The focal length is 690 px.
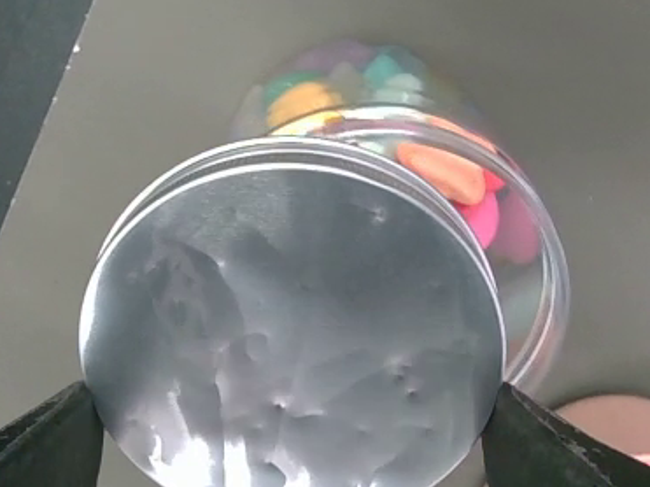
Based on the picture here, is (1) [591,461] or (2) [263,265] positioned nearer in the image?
(1) [591,461]

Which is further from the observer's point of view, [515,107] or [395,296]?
[515,107]

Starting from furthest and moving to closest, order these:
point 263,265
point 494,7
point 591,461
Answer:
point 494,7, point 263,265, point 591,461

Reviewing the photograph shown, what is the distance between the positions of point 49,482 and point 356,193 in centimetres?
7.0

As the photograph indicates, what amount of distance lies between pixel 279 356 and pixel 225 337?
0.01 m

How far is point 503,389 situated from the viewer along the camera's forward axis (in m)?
0.14

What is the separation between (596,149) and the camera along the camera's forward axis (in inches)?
9.05

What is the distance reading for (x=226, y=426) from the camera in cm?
13.0

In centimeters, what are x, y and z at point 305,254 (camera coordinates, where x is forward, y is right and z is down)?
(12.2, -0.3, 0.2)

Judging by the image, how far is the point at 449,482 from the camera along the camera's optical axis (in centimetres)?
29.1

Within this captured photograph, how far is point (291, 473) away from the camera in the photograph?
5.20 inches

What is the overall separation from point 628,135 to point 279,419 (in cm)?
16.1

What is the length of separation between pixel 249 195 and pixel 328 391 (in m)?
0.04

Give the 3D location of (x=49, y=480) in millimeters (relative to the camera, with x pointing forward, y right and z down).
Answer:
(108, -45, 39)

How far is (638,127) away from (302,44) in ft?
0.37

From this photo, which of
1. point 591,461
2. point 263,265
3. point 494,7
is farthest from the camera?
point 494,7

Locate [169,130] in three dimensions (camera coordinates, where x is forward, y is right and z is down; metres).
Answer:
(0.228, -0.051, -0.037)

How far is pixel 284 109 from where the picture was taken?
20.2 centimetres

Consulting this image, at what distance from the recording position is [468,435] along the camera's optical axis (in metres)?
0.13

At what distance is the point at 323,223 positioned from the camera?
12.1 centimetres

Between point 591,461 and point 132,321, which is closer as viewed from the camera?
point 591,461

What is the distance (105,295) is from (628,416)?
0.20 m

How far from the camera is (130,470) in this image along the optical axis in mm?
289
